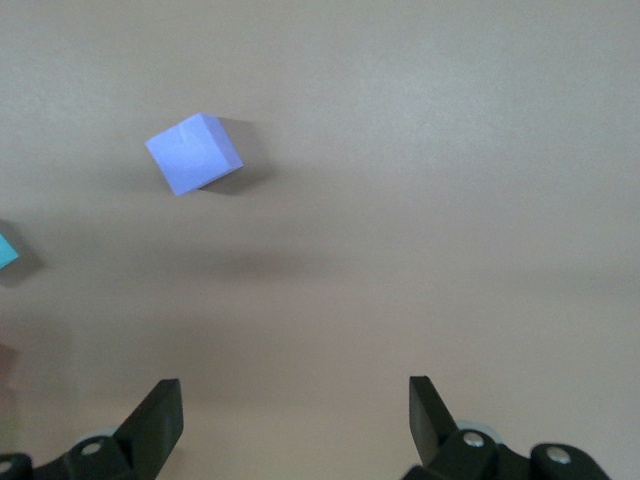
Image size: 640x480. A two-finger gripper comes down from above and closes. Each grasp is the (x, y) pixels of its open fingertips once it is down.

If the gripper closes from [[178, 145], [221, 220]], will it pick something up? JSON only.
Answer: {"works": false, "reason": "finger_hits_object"}

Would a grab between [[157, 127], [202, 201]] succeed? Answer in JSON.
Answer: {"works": true}

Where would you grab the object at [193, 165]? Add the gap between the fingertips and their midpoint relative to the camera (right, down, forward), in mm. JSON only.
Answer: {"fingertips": [[165, 125], [232, 184]], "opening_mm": 88, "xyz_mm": [-127, -89, 398]}

